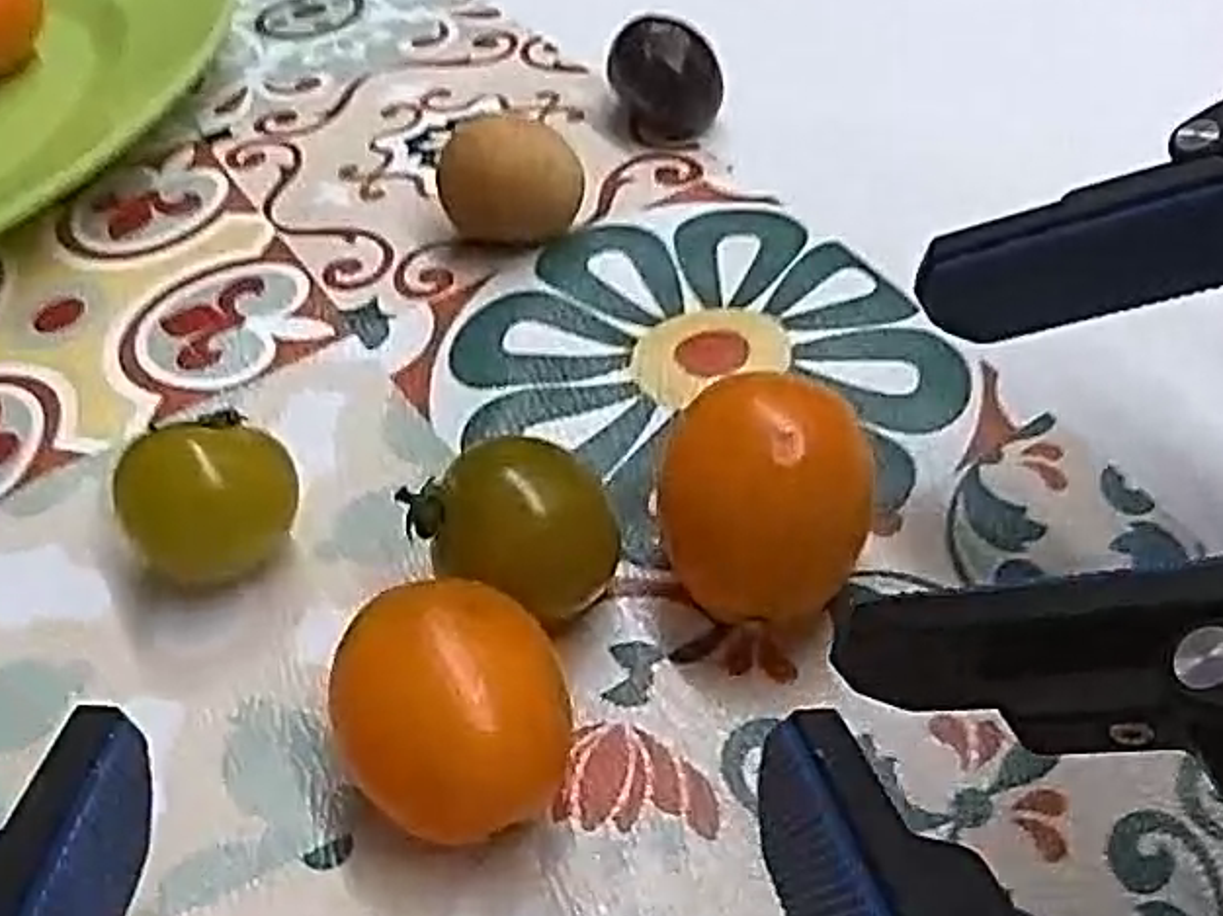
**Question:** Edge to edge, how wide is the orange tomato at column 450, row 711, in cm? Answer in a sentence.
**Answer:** The orange tomato at column 450, row 711 has a width of 3.0cm.

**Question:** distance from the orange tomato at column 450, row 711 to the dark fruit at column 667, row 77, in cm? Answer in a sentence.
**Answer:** The direct distance between the orange tomato at column 450, row 711 and the dark fruit at column 667, row 77 works out to 16.7cm.

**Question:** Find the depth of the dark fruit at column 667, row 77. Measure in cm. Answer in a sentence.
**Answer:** The photo places the dark fruit at column 667, row 77 at a depth of 25.7cm.

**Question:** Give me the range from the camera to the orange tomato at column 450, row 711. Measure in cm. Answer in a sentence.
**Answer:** From the lens, the orange tomato at column 450, row 711 is about 14.3cm away.

